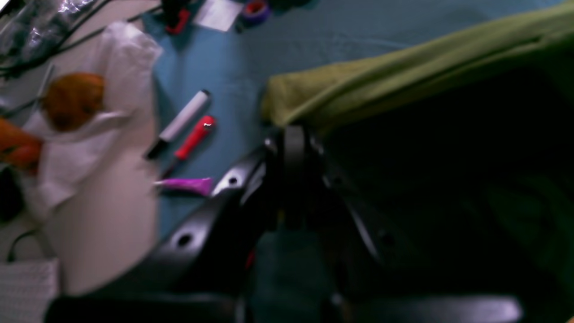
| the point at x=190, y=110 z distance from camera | 379 millimetres |
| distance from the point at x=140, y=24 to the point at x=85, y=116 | 245 millimetres |
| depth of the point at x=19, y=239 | 389 millimetres |
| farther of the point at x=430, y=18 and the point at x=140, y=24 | The point at x=140, y=24 |
